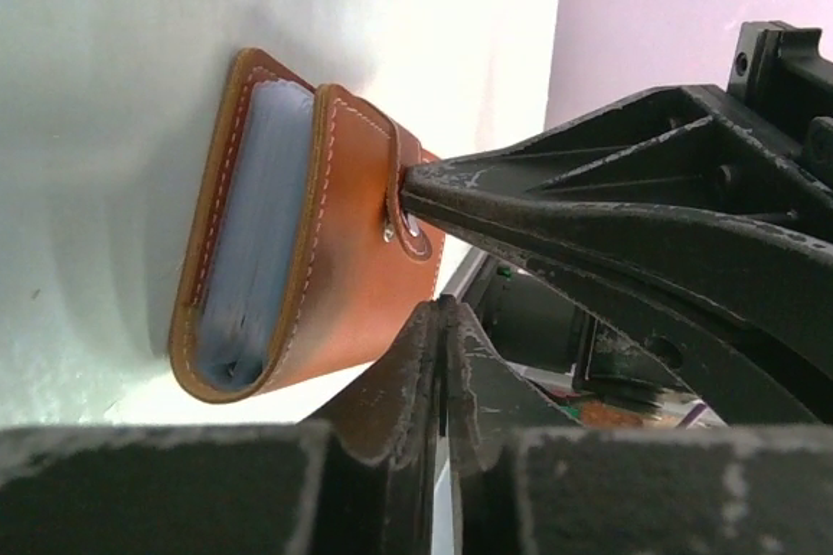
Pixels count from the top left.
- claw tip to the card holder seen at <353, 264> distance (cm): 2.5
